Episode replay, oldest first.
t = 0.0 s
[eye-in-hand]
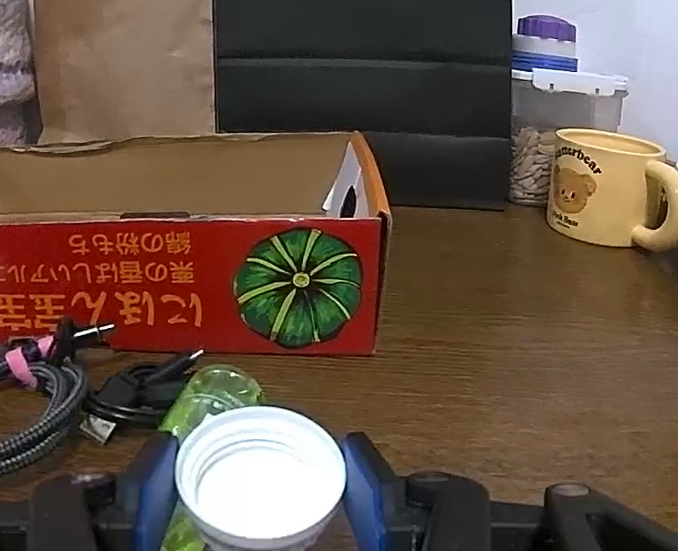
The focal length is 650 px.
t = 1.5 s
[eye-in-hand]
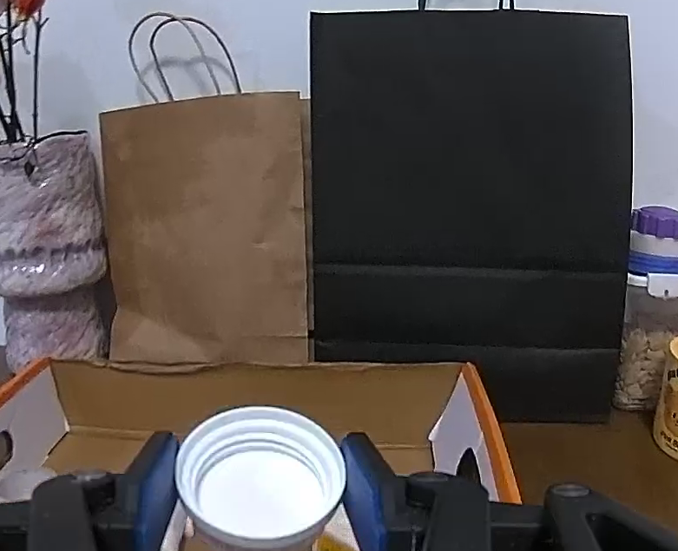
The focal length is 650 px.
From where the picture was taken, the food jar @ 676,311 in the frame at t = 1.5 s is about 19.0 inches away.
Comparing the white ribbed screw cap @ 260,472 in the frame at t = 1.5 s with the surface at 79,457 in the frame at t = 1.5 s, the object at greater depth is the surface at 79,457 in the frame at t = 1.5 s.
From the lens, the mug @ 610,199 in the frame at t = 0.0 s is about 18.2 inches away.
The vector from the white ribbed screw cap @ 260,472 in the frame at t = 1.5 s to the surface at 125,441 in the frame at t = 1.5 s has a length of 15.2 inches.
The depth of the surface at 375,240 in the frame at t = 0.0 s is 11.4 inches.
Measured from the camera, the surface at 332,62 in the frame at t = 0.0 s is 20.7 inches away.
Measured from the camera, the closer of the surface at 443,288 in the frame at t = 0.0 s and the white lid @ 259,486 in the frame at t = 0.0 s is the white lid @ 259,486 in the frame at t = 0.0 s.
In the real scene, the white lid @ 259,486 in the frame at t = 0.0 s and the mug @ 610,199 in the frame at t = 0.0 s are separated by 16.3 inches, point to point.
